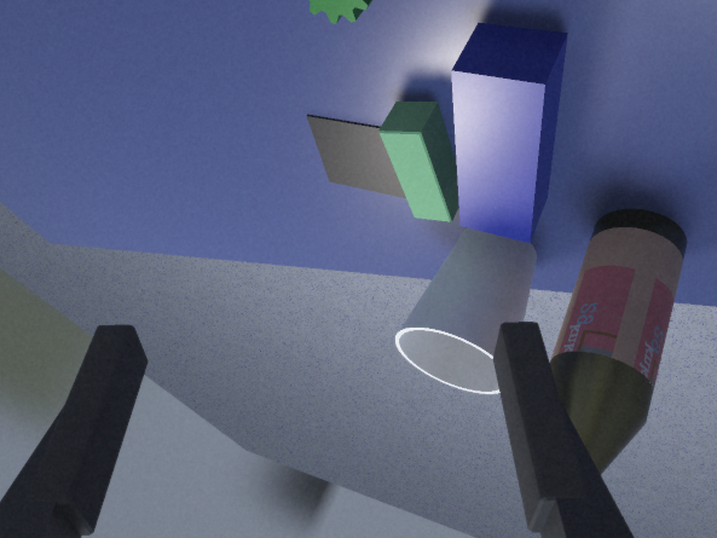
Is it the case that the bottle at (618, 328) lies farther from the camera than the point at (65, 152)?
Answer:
No
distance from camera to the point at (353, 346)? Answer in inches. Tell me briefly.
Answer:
I'd estimate 98.0 inches.
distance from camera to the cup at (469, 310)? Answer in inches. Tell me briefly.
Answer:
Somewhere near 15.1 inches.
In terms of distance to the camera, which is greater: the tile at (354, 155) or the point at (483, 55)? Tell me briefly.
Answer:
The tile at (354, 155) sits farther back.
